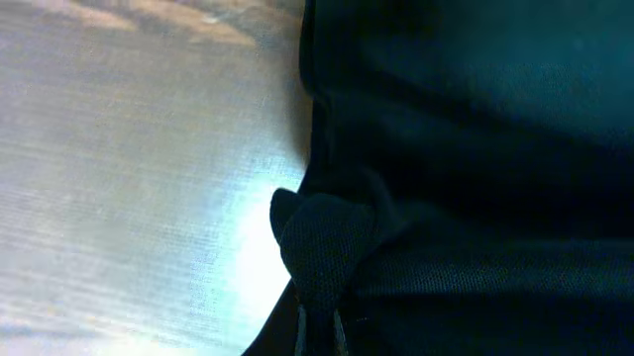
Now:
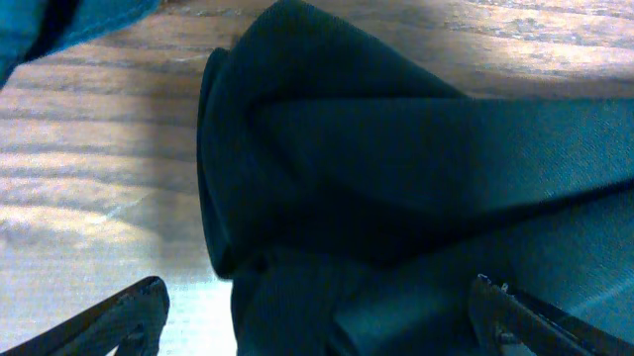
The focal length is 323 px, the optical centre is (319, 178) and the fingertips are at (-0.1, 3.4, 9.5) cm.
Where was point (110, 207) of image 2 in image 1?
[222, 11]
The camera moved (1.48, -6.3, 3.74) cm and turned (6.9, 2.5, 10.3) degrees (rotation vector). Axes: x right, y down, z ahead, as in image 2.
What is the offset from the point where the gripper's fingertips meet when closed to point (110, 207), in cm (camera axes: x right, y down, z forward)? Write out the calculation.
In image 1: (222, 11)
Lens distortion: small
With the camera's turn undone = (222, 11) rotated by (-6.9, -2.5, -10.3) degrees = (188, 75)
Disparity in y = 75 - 207 = -132 px
Pixels from centre = 75 - 178 = -103 px
Depth = (focal length × move down - pixels from centre × move ahead) / disparity = (323 × (-6.3) - (-103) × 3.74) / (-132) = (-2034.9 - (-385.22)) / (-132) = -1649.68 / (-132) = 12.5 cm
Right of the camera = (x - centre x) × depth / focal length = (110 - 319) × 12.5 / 323 = -8.1 cm
Down from the camera = (y - centre y) × depth / focal length = (207 - 178) × 12.5 / 323 = 1.1 cm
Offset = (right, down, depth) - fingertips = (-8.1, 1.1, 12.5) - (-0.1, 3.4, 9.5) = (-8.0, -2.3, 3.0) cm
Would the fingertips close on that exact spot? no
